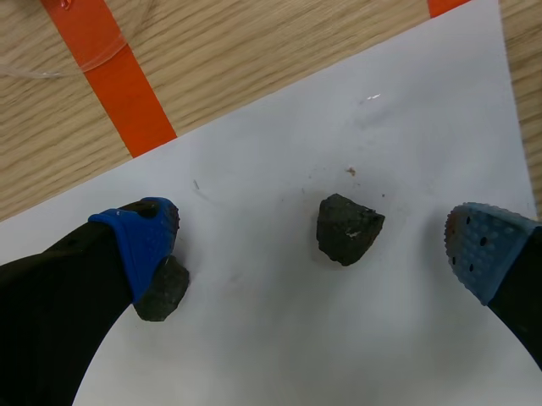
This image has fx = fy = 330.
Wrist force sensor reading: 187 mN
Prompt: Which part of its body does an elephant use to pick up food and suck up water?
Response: An elephant uses its trunk to pick up food and suck up water.

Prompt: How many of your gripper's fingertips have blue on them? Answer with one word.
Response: Two

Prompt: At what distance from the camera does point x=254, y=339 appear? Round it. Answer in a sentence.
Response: The z-distance from the camera to point x=254, y=339 is 16 cm.

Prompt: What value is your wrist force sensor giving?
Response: The wrist force sensor reads 187 mN.

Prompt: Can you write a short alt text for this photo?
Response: Dark, rough lumps rest on white paper on a wooden surface, with gripper fingers reaching in from the sides.

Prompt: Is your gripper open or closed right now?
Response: My gripper is open, with its fingertips well apart.

